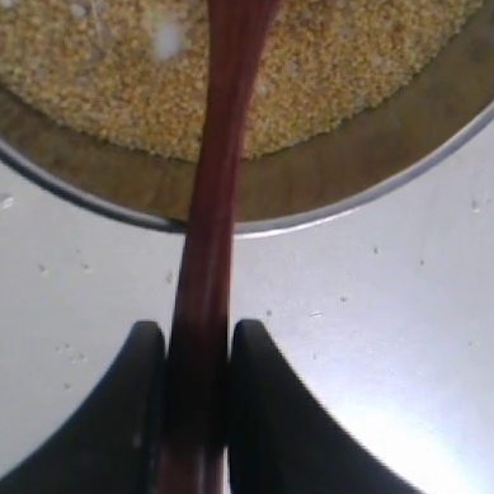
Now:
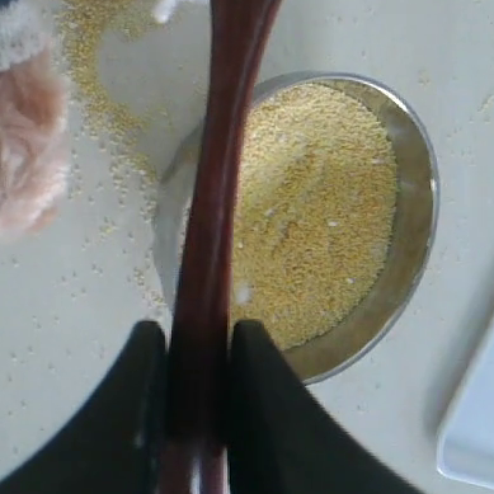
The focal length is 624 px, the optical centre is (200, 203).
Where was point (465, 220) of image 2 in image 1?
out of view
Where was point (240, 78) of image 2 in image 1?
moved
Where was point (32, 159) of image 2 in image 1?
out of view
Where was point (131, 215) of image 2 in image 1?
out of view
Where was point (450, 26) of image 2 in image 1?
out of view
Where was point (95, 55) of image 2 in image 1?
out of view
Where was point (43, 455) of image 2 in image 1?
on the gripper
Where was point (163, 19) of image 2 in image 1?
out of view
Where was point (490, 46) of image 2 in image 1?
out of view
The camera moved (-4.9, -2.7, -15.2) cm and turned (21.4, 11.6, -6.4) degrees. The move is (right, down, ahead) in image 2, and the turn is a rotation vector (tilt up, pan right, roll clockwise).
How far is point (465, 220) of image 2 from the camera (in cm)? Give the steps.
Match in image 1: out of view, so can't triangulate
Depth by eye ≈ 39.1 cm
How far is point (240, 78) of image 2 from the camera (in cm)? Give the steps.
Match in image 1: it moved, so can't triangulate
Depth by eye ≈ 11.4 cm
